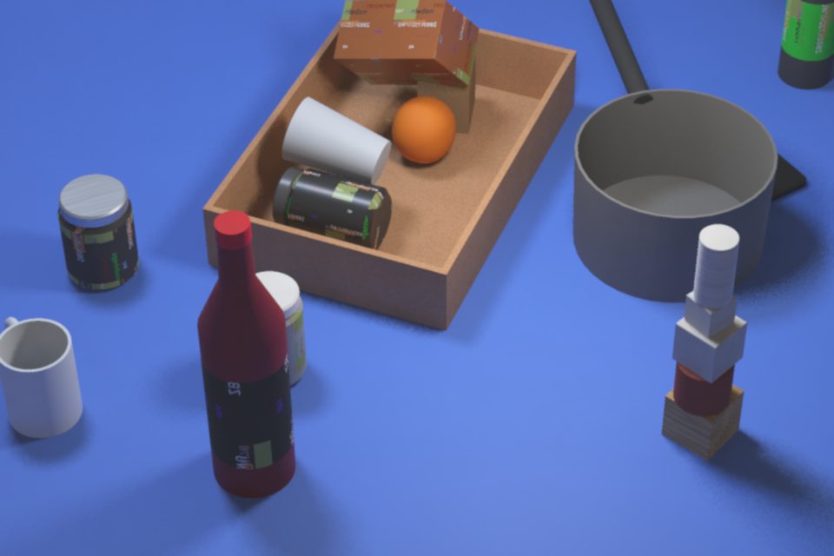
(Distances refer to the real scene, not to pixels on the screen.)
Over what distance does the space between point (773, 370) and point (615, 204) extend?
8.66 inches

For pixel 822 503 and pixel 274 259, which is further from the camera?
pixel 274 259

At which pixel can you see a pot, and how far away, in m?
[665, 175], 2.254 m

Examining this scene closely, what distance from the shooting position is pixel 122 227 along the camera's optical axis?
82.43 inches

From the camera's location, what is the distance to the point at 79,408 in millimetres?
2007

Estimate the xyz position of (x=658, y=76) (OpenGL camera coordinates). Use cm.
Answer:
(27.1, 22.6, -238.6)

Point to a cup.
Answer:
(334, 143)

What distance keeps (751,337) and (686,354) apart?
0.20 m

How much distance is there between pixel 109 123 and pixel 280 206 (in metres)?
0.28

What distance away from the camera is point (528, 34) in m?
2.45

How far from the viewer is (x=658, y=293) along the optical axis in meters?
2.11

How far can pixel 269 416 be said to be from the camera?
187.2cm

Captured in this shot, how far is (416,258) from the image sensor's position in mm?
2165

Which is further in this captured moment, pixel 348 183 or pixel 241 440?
pixel 348 183

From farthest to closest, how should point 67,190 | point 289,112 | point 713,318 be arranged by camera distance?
point 289,112 → point 67,190 → point 713,318

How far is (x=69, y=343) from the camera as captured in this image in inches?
77.14

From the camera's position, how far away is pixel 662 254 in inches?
81.64

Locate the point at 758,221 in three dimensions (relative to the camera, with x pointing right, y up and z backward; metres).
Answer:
(0.336, 0.055, -2.096)

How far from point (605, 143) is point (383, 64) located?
0.814ft
